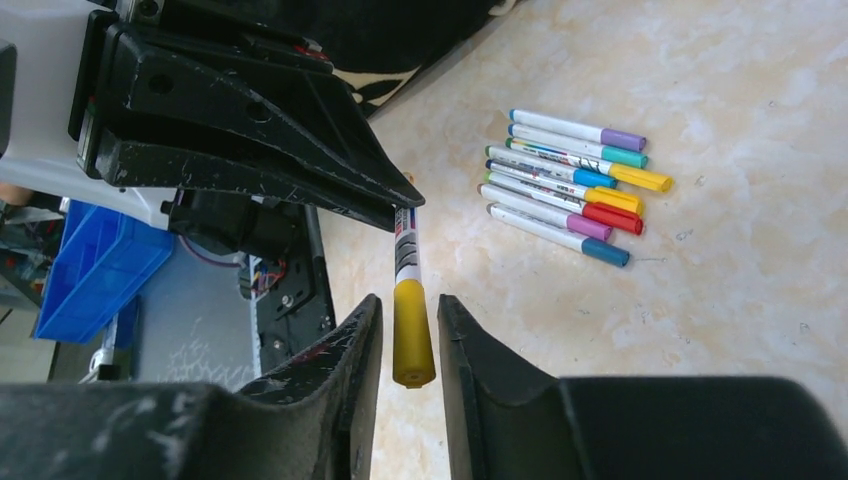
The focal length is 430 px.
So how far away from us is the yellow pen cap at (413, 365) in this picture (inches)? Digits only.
5.0
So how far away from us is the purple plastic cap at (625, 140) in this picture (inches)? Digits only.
12.3
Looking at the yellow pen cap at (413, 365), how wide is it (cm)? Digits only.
1.1
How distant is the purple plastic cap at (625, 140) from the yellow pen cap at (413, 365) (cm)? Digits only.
26.3
